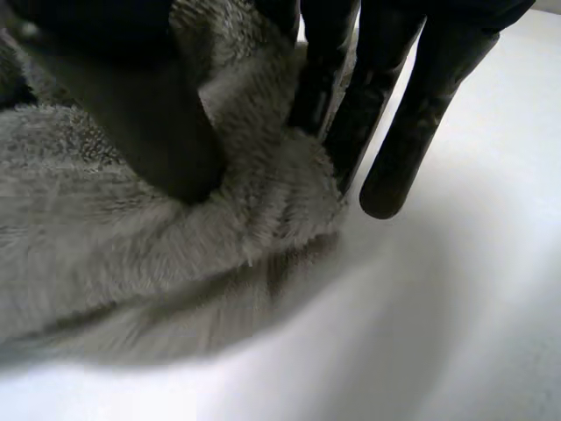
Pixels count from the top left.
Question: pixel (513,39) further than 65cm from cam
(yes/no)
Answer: no

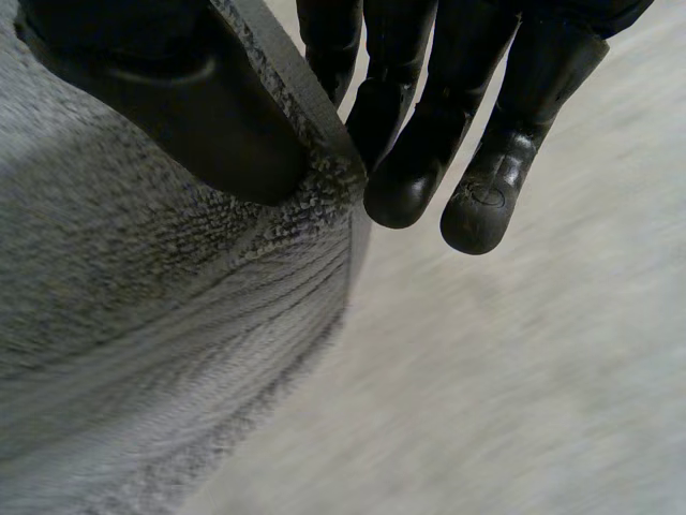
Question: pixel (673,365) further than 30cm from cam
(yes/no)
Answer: yes

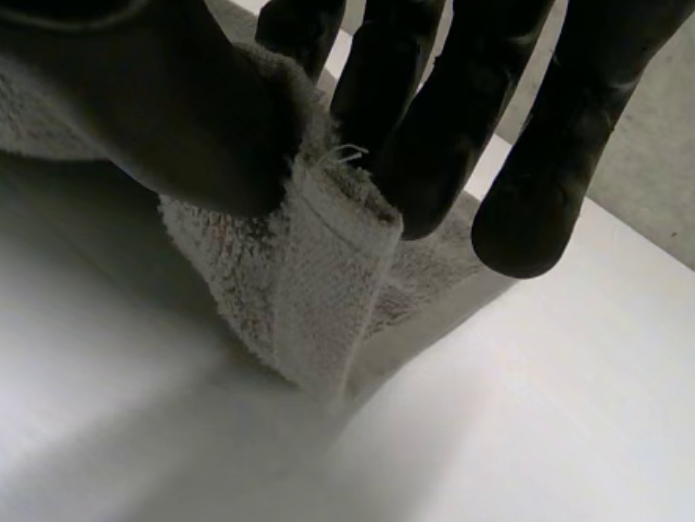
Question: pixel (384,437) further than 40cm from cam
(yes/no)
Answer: no

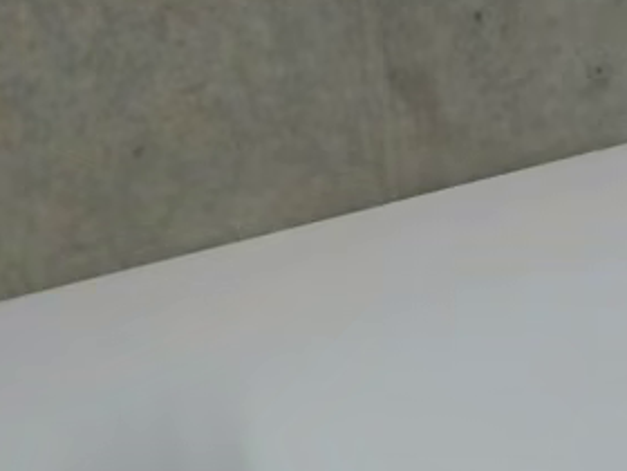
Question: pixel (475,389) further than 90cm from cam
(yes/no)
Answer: no

